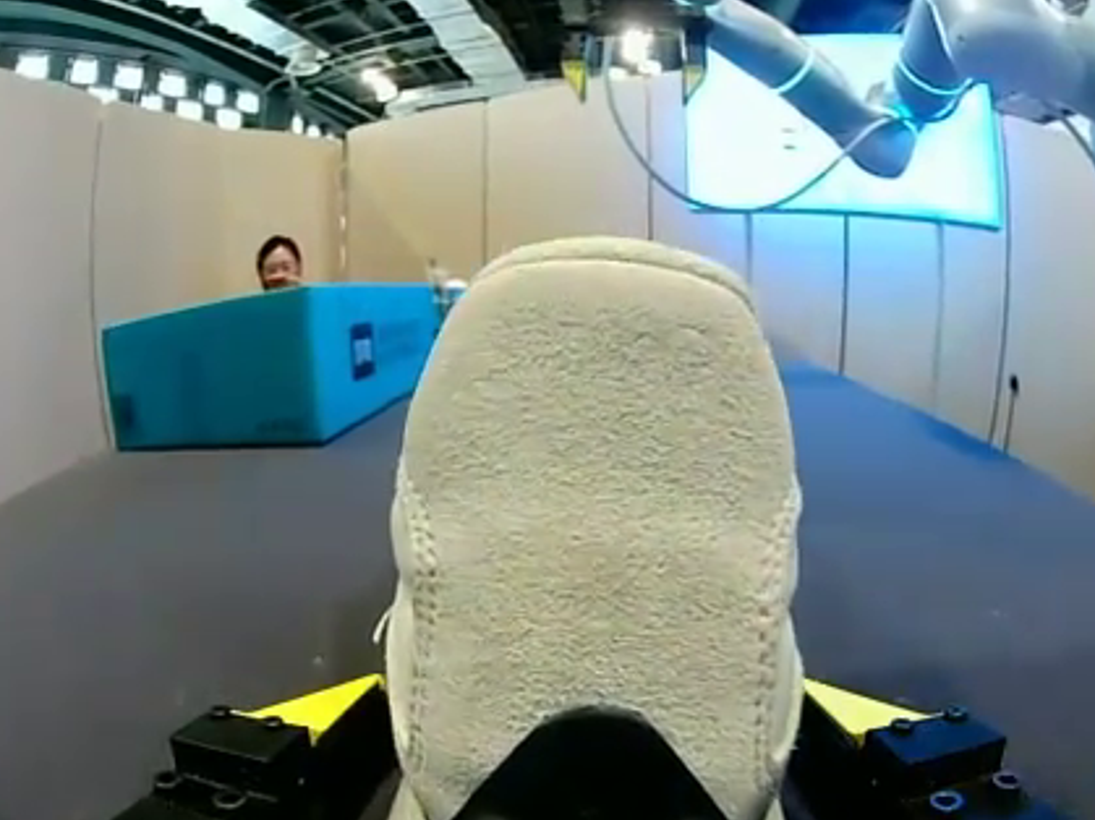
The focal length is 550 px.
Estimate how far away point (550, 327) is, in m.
0.066
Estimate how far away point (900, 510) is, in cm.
30.5
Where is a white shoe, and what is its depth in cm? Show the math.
Position in the image: (599, 497)
Edge pixels: (396, 557), (796, 568)
Apparent size = sqrt((796 - 396)^2 + (568 - 557)^2) = 400 px
True size: about 5.1 cm
Distance = focal length * true size / apparent size = 550 * 5.1 / 400 = 7.0 cm
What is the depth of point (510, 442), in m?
0.066
